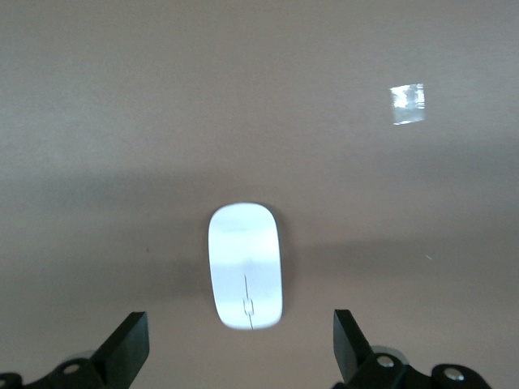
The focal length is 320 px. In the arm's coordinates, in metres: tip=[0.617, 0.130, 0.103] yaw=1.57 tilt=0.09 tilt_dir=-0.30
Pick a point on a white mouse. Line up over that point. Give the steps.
White mouse: pixel (244, 242)
Where the gripper would land: (252, 252)
Offset right in the image ~ -0.007 m
Offset up in the image ~ 0.008 m
Image right, in the arm's axes = (cos(yaw), sin(yaw)) = (cos(1.57), sin(1.57)) = (0.001, 1.000)
Image up, in the arm's axes = (-sin(yaw), cos(yaw)) = (-1.000, 0.001)
Move = offset right * image right + offset up * image up = -0.007 * (0.001, 1.000) + 0.008 * (-1.000, 0.001) = (-0.008, -0.007) m
Target = tip + move = (0.617, 0.130) + (-0.008, -0.007) = (0.609, 0.123) m
Length of the move = sqrt((-0.008)**2 + (-0.007)**2) = 0.011 m
Already lined up (within 0.02 m)? 0.011 < 0.02, so yes
